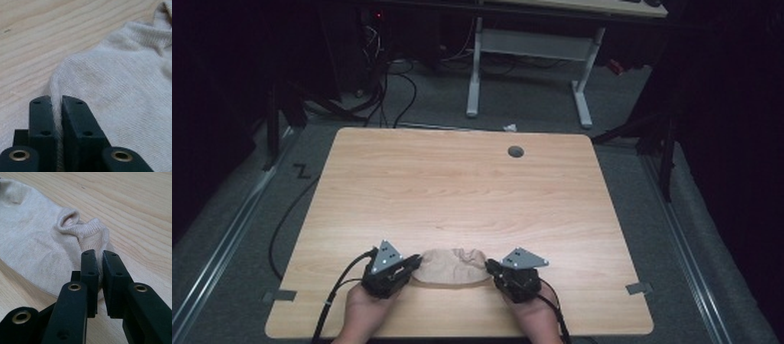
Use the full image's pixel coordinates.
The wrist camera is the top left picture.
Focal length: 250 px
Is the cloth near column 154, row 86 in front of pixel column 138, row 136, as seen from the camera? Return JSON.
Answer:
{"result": false}
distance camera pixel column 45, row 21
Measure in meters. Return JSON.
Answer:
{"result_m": 0.203}
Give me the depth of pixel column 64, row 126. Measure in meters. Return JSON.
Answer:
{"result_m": 0.096}
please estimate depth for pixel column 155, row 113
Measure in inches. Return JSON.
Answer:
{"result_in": 5.3}
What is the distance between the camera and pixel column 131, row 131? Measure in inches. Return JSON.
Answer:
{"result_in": 4.8}
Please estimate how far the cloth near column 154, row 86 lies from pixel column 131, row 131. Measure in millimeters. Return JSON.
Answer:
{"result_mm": 45}
